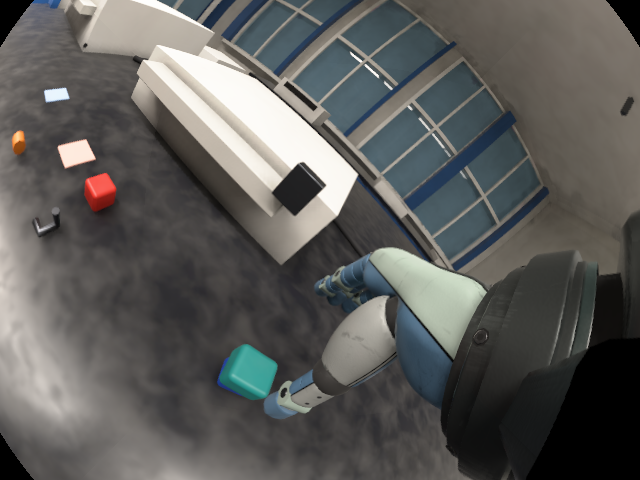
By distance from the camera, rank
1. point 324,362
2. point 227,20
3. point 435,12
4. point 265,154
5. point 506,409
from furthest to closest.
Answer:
point 227,20 → point 435,12 → point 265,154 → point 324,362 → point 506,409

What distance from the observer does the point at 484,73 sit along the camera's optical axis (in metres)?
2.118

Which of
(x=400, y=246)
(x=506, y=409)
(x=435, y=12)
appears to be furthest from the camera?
(x=435, y=12)

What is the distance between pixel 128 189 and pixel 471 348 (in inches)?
13.71

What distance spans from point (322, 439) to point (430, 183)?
11.179 feet

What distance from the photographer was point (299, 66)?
2.918 m

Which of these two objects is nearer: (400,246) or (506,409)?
(506,409)

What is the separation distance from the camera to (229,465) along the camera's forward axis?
0.390 ft

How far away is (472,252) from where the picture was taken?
3.241 meters

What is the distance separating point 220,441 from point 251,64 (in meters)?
4.525

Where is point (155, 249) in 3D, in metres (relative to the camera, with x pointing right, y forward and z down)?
(-0.190, 0.211, 0.011)

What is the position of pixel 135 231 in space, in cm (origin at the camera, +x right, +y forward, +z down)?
(-21.5, 20.0, -1.0)

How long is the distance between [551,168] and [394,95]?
289.2cm

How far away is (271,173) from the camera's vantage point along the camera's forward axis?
0.945 feet

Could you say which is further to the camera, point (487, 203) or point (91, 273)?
point (487, 203)

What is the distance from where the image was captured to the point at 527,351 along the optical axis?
2.2cm

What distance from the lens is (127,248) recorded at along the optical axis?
0.182 m

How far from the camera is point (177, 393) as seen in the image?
5.50 inches

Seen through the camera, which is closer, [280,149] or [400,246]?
[280,149]

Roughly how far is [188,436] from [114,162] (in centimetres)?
34.6

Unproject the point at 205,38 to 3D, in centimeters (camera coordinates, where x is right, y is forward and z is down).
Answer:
(-45.1, 54.8, -79.3)

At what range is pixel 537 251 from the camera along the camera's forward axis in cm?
245.0

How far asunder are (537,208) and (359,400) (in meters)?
4.865
